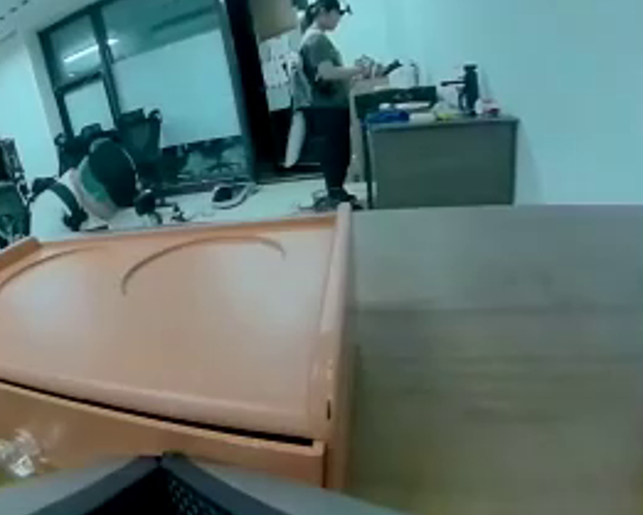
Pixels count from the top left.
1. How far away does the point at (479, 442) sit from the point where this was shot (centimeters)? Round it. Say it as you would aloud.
Eighteen centimetres
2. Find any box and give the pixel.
(139, 309)
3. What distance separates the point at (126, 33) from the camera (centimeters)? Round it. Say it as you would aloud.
Three hundred fifty-eight centimetres
